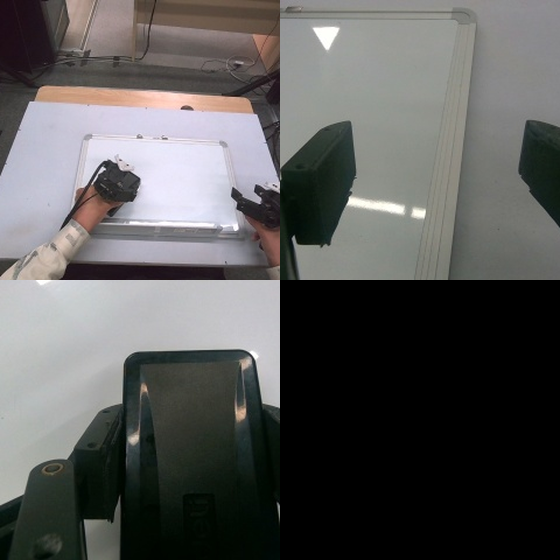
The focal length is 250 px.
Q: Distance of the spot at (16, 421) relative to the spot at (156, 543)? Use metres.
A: Approximately 0.098 meters
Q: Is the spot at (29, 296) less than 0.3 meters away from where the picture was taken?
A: Yes
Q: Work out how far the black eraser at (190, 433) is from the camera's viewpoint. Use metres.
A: Approximately 0.081 meters
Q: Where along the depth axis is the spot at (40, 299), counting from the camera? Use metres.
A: Approximately 0.157 meters
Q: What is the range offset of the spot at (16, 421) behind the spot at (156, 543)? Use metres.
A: Approximately 0.064 meters
